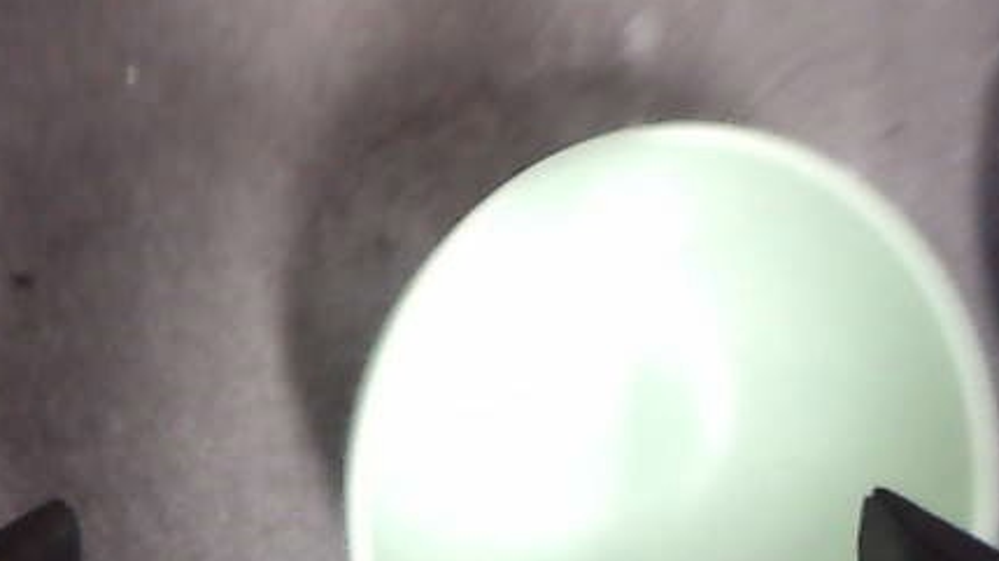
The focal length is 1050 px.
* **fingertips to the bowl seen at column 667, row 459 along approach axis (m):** 0.115
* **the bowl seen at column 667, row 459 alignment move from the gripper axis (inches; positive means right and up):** [1.8, -2.3]
